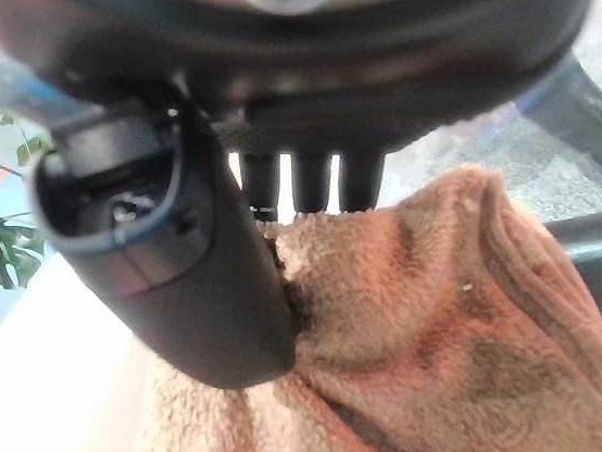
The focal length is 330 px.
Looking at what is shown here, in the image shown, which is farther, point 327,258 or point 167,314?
point 327,258

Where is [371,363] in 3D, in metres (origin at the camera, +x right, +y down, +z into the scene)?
(0.018, 0.035, 0.084)

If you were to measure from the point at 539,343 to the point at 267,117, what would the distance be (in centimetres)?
9.0

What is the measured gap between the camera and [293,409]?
83 mm

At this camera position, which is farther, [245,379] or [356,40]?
[245,379]

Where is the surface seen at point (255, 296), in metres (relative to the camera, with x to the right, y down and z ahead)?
(-0.009, 0.015, 0.068)

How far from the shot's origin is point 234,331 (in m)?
0.067

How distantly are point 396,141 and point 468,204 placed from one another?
0.111 ft

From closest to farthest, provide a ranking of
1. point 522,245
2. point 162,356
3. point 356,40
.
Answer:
point 356,40
point 162,356
point 522,245

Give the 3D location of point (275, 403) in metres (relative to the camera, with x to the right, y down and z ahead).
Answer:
(-0.007, 0.046, 0.084)

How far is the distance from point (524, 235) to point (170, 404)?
0.356 feet

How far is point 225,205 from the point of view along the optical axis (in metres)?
0.058

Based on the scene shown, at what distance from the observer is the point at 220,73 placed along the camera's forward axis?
0.051 metres

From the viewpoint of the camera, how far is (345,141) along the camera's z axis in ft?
0.237

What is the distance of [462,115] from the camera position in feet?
0.204

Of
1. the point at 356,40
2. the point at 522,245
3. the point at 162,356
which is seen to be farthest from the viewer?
the point at 522,245

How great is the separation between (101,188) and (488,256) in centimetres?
9.3

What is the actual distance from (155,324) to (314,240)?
42 mm

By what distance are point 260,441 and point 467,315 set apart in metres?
0.063

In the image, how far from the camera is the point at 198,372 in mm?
72

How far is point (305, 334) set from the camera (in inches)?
3.35

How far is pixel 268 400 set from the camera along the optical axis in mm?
85
